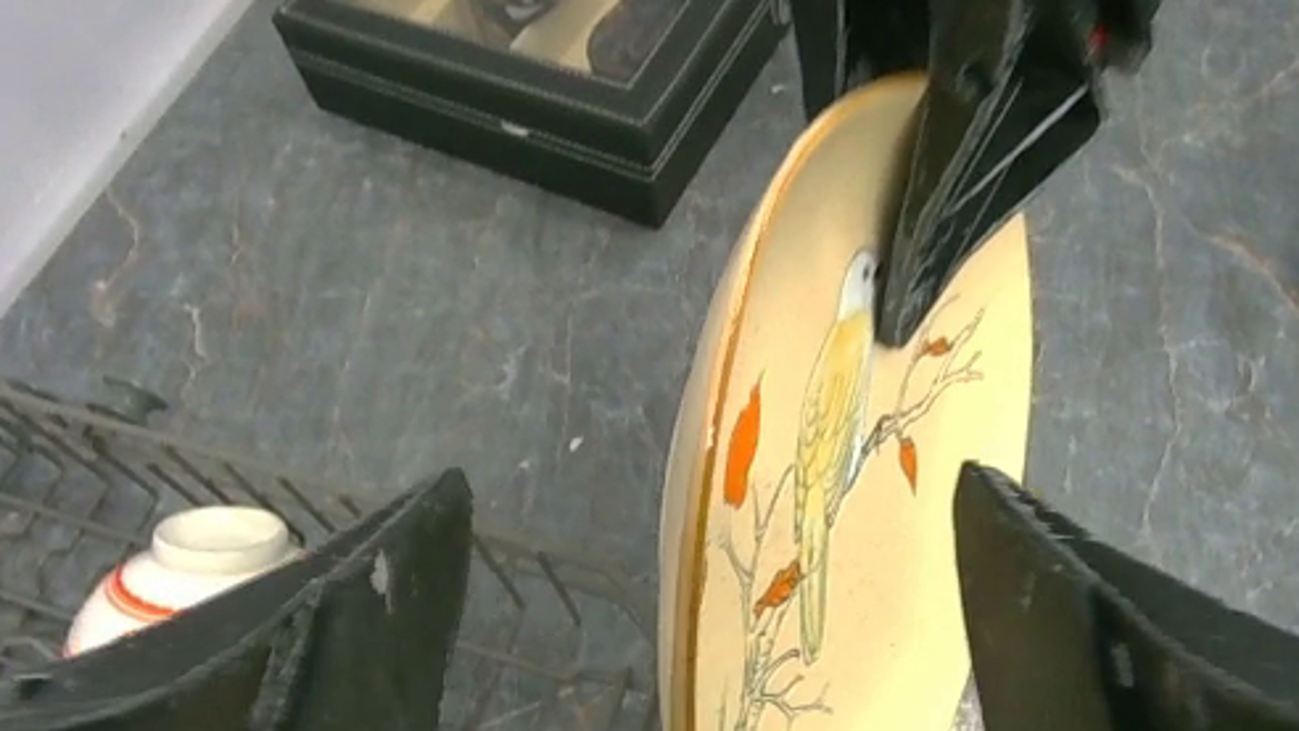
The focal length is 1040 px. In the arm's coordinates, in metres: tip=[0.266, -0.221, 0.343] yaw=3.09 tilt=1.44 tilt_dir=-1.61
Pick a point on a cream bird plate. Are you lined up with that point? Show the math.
Cream bird plate: at (817, 663)
Spot straight below the gripper: (764, 690)
Gap right in the picture ~ 0.012 m
Gap up in the picture ~ 0.013 m
Picture right, in the arm's axes = (cos(yaw), sin(yaw)) = (cos(3.09), sin(3.09)) = (-0.999, 0.052)
Picture up, in the arm's axes = (-sin(yaw), cos(yaw)) = (-0.052, -0.999)
Move = gap right * picture right + gap up * picture up = 0.012 * (-0.999, 0.052) + 0.013 * (-0.052, -0.999) = (-0.013, -0.012) m
Goal = tip + move = (0.266, -0.221) + (-0.013, -0.012) = (0.253, -0.233) m
Length of the move = sqrt((-0.013)**2 + (-0.012)**2) = 0.018 m
Lined up (within 0.02 m)? 0.018 < 0.02, so yes
